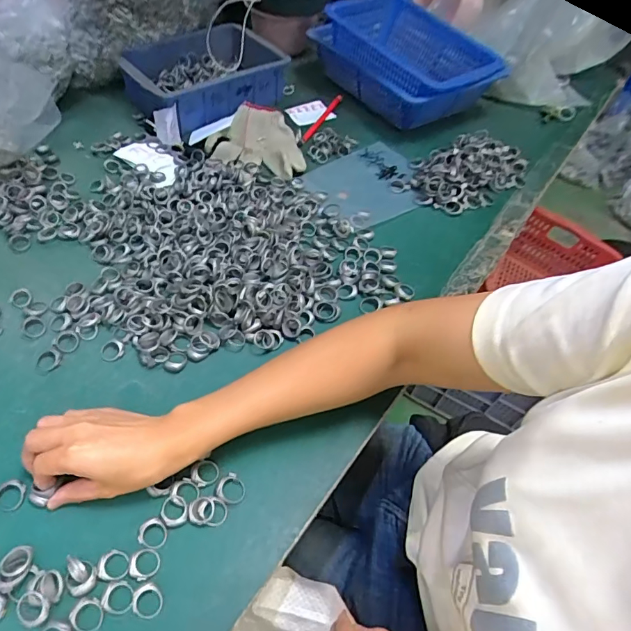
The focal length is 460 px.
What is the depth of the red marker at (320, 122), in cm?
76.1
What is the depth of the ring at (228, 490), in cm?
38.3
